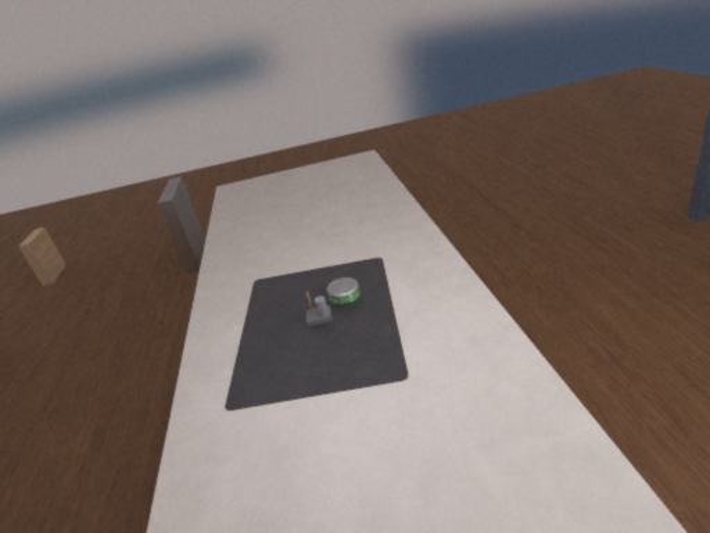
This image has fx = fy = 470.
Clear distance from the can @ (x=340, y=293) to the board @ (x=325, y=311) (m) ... 0.020
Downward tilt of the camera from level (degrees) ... 31
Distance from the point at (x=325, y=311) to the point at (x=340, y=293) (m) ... 0.071
